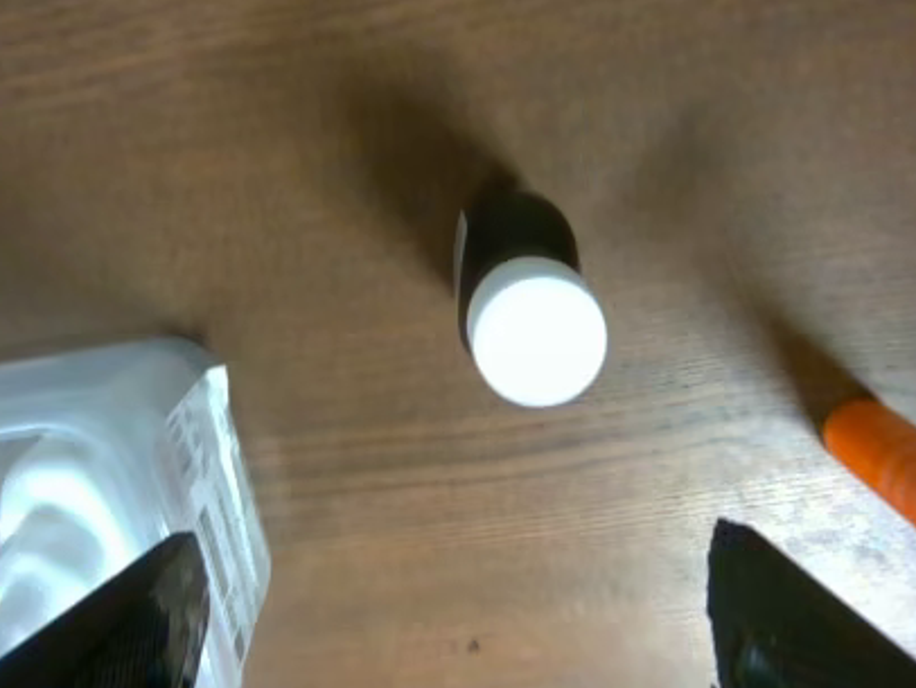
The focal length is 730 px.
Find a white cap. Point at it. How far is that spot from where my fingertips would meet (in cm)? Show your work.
Where the fingertips would meet: pixel (427, 573), depth ≈ 9.5 cm
White cap: pixel (533, 314), depth ≈ 16.3 cm
Ahead = object depth − fingertip depth = 16.3 − 9.5 = 6.8 cm
Right of the fingertips ≈ 2.3 cm
Down from the fingertips ≈ -3.2 cm
Total distance = √(ahead² + right² + down²) = √(6.8² + 2.3² + (-3.2)²) = 7.9 cm
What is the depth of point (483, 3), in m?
0.246
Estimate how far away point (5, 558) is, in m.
0.176
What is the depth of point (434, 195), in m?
0.262
